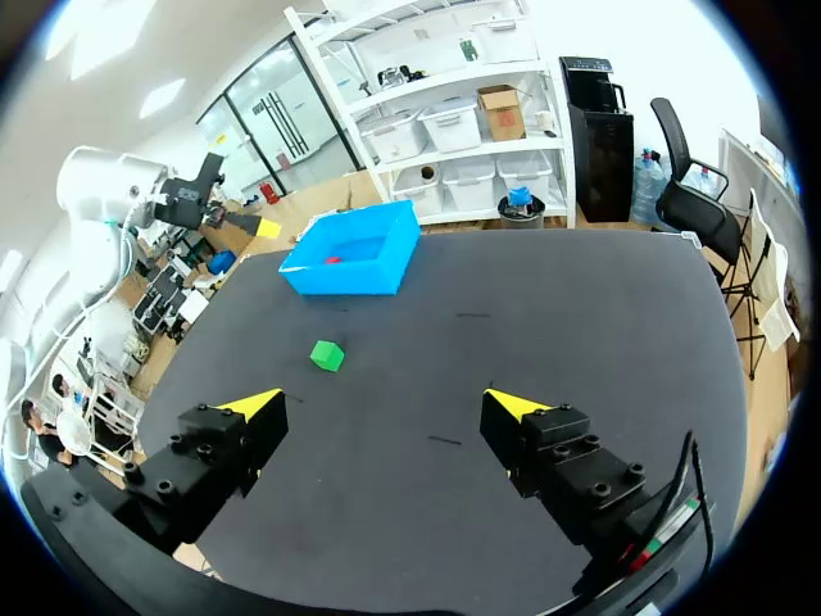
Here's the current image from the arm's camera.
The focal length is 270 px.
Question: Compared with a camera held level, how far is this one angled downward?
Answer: 45 degrees.

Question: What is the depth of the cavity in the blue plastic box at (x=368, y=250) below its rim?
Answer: 69 mm.

